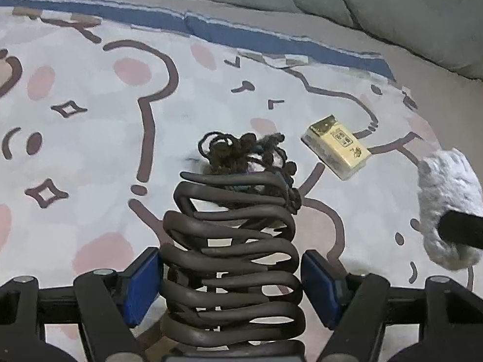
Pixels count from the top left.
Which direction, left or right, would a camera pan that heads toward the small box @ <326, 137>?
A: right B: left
A
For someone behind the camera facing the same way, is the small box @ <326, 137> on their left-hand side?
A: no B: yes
A
